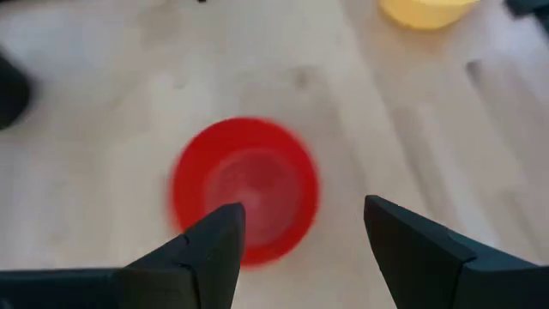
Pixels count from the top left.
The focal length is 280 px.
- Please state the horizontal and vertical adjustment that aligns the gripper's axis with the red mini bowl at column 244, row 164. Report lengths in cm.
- 4.1 centimetres to the left; 4.0 centimetres down
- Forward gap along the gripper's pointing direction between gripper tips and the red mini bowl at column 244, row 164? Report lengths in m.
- About 0.148 metres
